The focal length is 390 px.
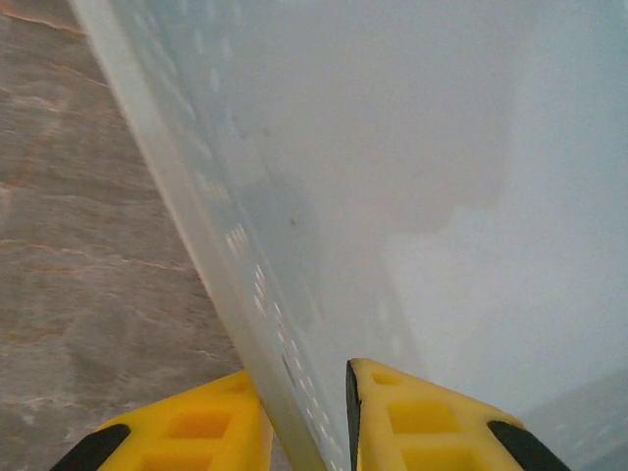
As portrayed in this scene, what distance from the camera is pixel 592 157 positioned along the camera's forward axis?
0.540 ft

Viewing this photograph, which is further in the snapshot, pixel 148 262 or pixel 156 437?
pixel 148 262

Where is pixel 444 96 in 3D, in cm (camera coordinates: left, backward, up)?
(-5.4, -15.3, 5.6)

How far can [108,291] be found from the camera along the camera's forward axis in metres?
0.148

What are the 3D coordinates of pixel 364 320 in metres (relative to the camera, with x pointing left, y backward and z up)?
(-0.022, -0.155, -0.034)

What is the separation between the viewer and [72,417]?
14.9cm

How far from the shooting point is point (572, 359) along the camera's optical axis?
170 mm

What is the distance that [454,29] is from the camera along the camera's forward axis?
0.498 ft

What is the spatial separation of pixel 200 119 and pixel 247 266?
58 mm

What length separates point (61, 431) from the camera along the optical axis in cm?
14.9

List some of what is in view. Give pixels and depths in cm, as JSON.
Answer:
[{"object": "blue basket", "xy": [412, 196], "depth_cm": 15.4}]

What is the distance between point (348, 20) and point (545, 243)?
123 millimetres

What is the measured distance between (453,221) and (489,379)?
0.071 metres

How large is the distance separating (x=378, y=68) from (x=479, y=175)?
0.059 meters

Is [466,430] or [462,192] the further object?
[462,192]

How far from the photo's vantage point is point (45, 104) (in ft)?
0.458

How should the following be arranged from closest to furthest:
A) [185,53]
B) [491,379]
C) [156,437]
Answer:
1. [156,437]
2. [185,53]
3. [491,379]

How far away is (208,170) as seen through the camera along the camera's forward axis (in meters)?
0.146
